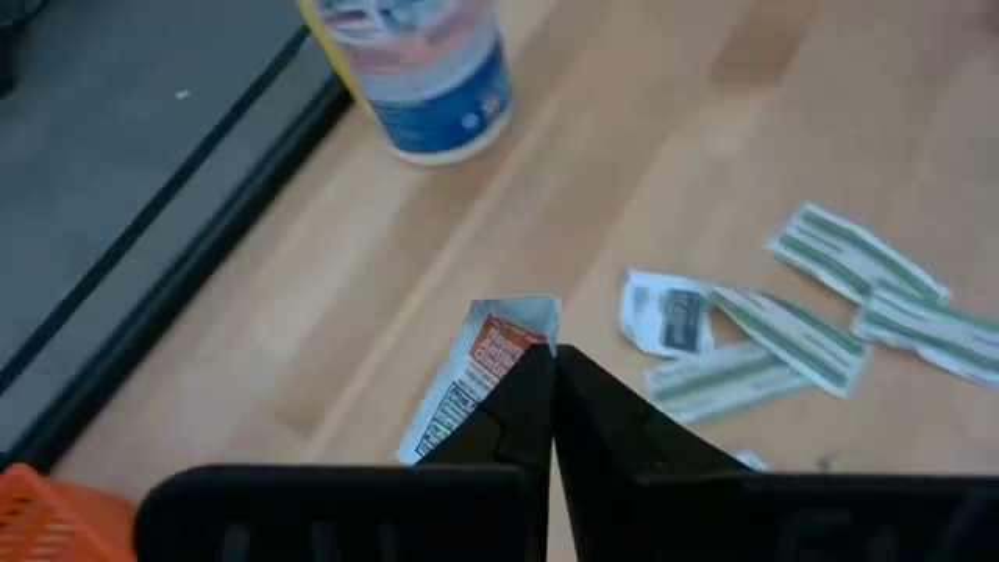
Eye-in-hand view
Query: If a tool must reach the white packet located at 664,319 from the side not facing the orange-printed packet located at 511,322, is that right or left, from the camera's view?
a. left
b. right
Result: b
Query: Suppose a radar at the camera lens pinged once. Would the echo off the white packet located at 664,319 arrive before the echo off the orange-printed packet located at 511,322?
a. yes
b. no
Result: b
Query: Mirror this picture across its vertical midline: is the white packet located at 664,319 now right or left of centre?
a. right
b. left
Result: b
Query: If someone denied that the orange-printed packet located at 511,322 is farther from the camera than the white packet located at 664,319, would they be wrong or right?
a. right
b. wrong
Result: a
